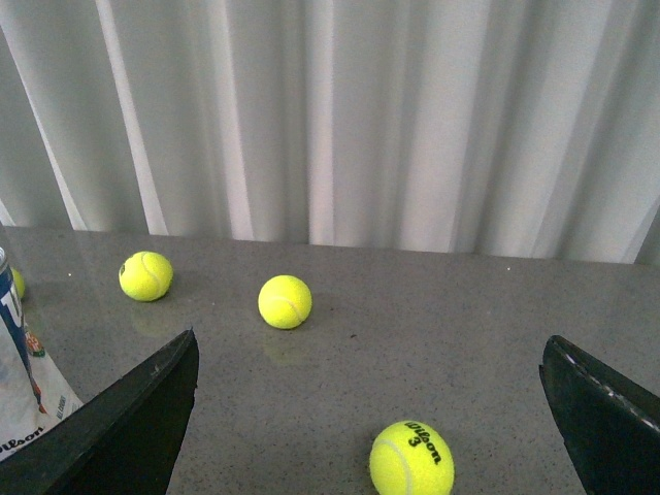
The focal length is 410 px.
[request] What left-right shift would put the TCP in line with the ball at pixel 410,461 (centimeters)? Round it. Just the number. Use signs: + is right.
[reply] 5
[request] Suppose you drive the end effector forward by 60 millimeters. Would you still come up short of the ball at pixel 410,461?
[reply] Yes.
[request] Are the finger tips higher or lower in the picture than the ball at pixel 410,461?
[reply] Higher.
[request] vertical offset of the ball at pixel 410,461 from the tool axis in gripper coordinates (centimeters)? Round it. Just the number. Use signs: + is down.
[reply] 22
